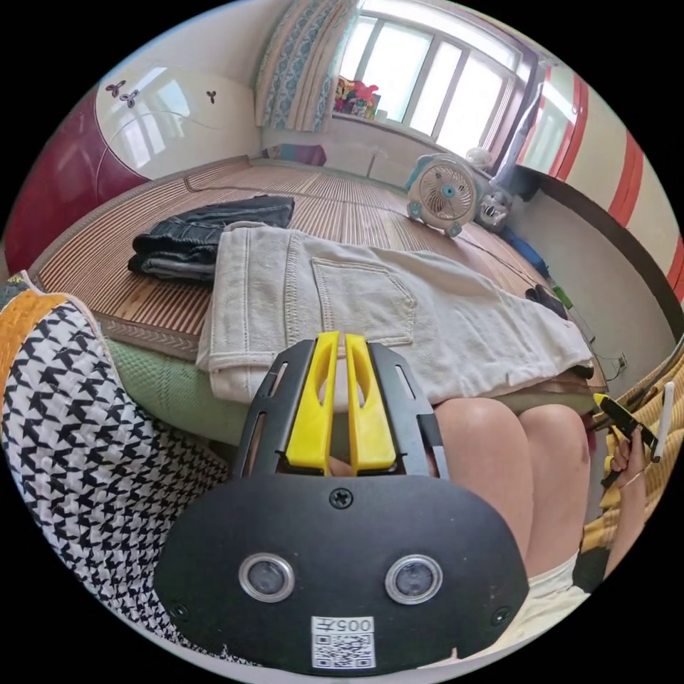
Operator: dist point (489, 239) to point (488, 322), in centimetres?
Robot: 128.7 centimetres
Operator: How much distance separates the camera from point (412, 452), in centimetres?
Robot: 6.3 centimetres
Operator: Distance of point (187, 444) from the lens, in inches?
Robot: 10.9 inches
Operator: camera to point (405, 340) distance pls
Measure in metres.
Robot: 0.284 metres
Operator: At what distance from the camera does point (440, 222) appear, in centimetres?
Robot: 72.1 centimetres
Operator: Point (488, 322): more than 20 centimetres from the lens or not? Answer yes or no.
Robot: yes
